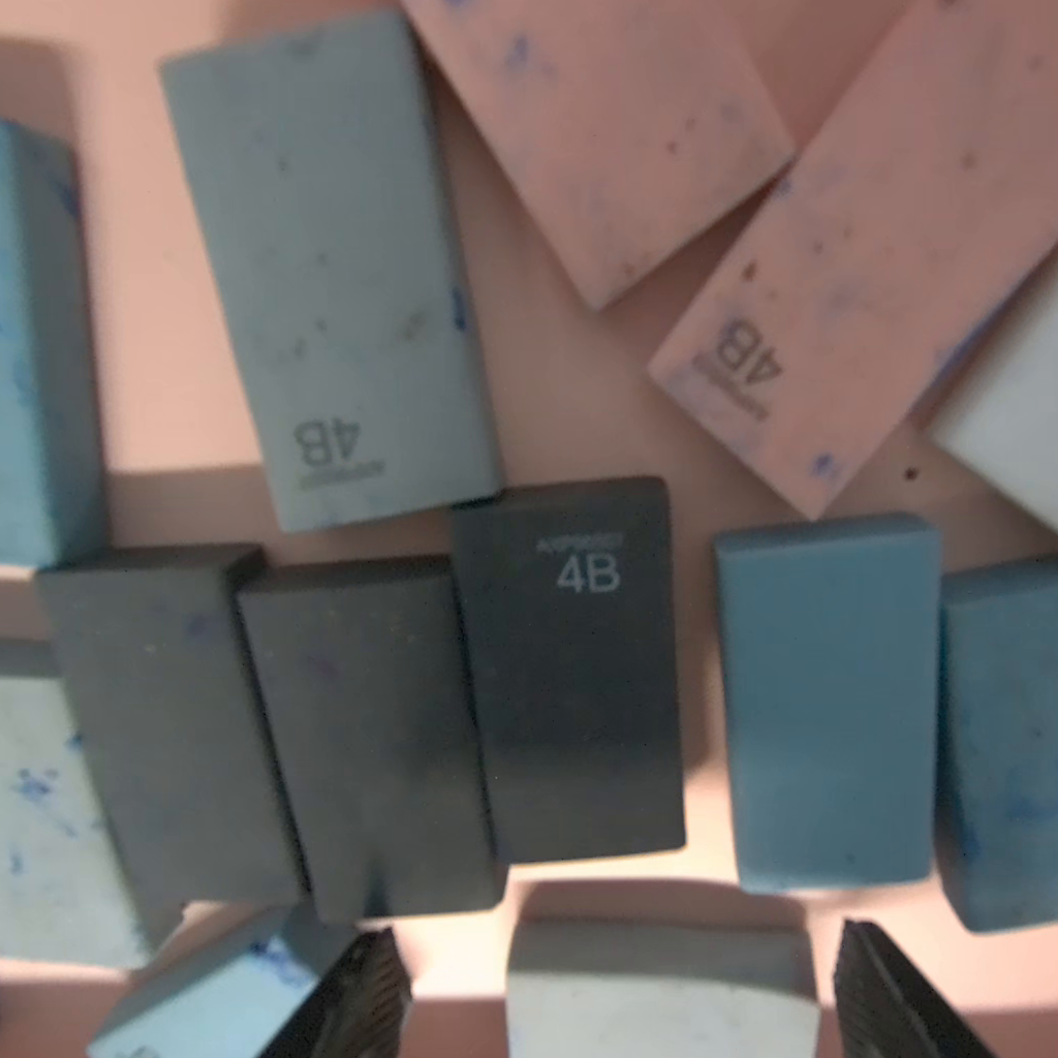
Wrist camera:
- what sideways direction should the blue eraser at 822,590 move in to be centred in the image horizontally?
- left
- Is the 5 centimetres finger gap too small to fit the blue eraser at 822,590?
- nope
